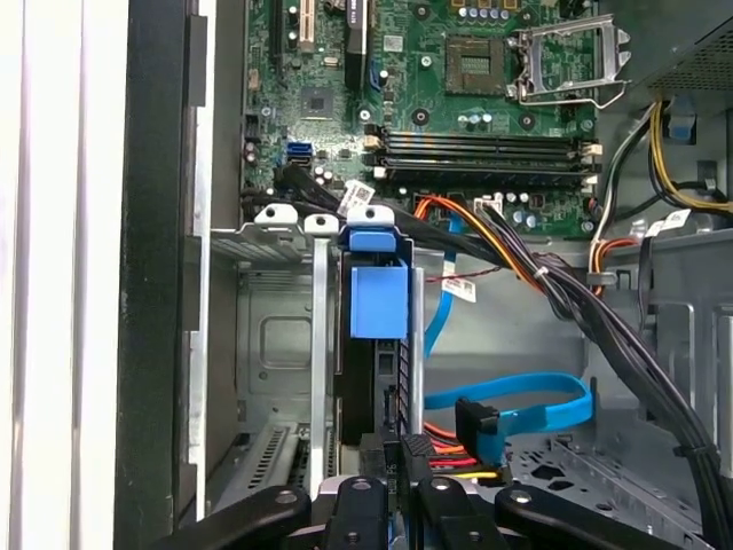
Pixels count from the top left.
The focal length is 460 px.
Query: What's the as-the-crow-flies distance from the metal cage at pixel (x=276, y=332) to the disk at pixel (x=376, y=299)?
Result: 167 millimeters
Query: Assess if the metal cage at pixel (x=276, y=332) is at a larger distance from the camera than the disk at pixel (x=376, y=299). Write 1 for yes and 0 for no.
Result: 1
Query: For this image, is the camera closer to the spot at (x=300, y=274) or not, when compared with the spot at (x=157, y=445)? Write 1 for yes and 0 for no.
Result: 0
